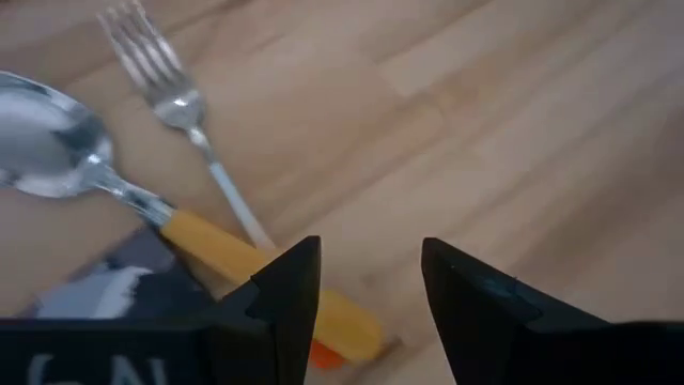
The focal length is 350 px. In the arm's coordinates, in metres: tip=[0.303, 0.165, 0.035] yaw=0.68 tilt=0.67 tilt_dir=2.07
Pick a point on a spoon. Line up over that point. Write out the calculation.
Spoon: at (64, 144)
Going straight down, the gripper lands at: (354, 270)
Offset right in the image: about -0.120 m
Offset up in the image: about 0.047 m
Image right, in the arm's axes = (cos(yaw), sin(yaw)) = (cos(0.68), sin(0.68)) = (0.778, 0.629)
Image up, in the arm's axes = (-sin(yaw), cos(yaw)) = (-0.629, 0.778)
Move = offset right * image right + offset up * image up = -0.120 * (0.778, 0.629) + 0.047 * (-0.629, 0.778) = (-0.123, -0.039) m
New position = tip + move = (0.303, 0.165) + (-0.123, -0.039) = (0.180, 0.126) m
Length of the move = sqrt((-0.123)^2 + (-0.039)^2) = 0.129 m
Already lined up (within 0.02 m)? 0.129 >= 0.02, so no
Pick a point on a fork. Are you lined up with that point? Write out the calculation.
Fork: at (160, 74)
Going straight down, the gripper lands at: (354, 270)
Offset right in the image: about -0.091 m
Offset up in the image: about 0.086 m
Image right, in the arm's axes = (cos(yaw), sin(yaw)) = (cos(0.68), sin(0.68)) = (0.778, 0.629)
Image up, in the arm's axes = (-sin(yaw), cos(yaw)) = (-0.629, 0.778)
Move = offset right * image right + offset up * image up = -0.091 * (0.778, 0.629) + 0.086 * (-0.629, 0.778) = (-0.125, 0.010) m
New position = tip + move = (0.303, 0.165) + (-0.125, 0.010) = (0.178, 0.175) m
Length of the move = sqrt((-0.125)^2 + 0.010^2) = 0.125 m
Lined up (within 0.02 m)? 0.125 >= 0.02, so no
